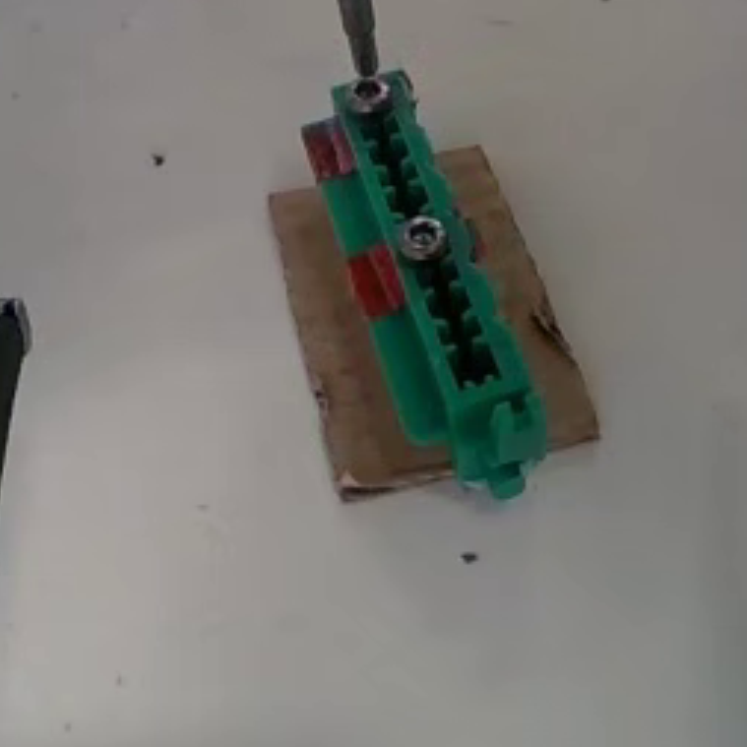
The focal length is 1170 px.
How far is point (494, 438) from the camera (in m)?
0.112
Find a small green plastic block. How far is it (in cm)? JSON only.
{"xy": [456, 370], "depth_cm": 11.6}
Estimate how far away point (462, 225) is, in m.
0.122
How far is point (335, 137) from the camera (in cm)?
13.6
